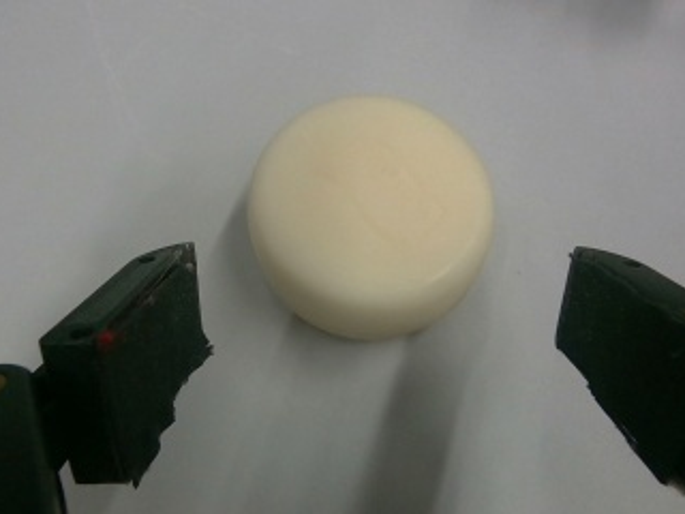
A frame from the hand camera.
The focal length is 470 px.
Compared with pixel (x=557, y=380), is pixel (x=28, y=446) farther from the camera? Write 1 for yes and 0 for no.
0
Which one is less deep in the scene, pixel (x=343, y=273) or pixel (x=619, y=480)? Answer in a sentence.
Pixel (x=343, y=273) is closer to the camera.
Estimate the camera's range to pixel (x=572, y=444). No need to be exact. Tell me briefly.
Close to 13 centimeters.
